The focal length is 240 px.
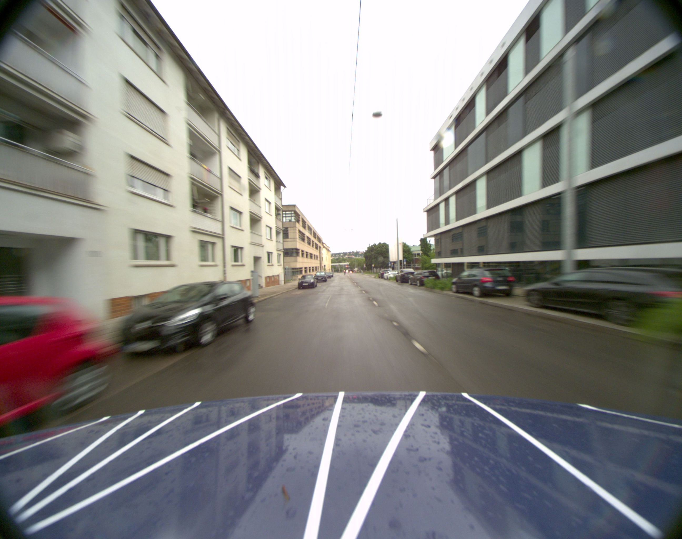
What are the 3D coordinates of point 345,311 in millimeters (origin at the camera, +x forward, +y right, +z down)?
(9815, 148, 1618)

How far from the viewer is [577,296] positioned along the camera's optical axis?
7.07 m

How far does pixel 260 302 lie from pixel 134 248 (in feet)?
21.0

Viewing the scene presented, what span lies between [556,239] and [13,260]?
2197 centimetres

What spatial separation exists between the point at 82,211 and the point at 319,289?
17058mm

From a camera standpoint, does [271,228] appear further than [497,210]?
Yes

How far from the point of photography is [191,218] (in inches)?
486

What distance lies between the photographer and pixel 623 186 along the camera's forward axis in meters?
9.92

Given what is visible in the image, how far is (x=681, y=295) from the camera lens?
4.84 metres

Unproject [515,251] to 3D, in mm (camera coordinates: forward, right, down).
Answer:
(16189, 11703, -1400)

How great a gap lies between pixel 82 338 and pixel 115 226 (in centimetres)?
722

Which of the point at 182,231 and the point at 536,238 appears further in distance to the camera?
the point at 536,238

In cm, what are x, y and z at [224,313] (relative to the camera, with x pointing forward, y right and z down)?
(646, -318, 110)

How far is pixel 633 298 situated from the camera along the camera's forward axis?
5645 millimetres

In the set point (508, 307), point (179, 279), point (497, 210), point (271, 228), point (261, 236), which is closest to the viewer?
point (508, 307)

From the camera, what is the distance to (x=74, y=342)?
3006 millimetres

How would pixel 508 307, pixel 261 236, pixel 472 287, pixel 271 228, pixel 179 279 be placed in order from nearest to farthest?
pixel 508 307, pixel 179 279, pixel 472 287, pixel 261 236, pixel 271 228

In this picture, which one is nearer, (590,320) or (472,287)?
(590,320)

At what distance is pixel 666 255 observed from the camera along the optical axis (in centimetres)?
847

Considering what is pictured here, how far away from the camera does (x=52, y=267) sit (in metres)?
7.09

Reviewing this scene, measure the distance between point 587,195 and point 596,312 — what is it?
27.4ft

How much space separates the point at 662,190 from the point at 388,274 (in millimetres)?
28876

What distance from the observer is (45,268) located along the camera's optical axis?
23.2ft
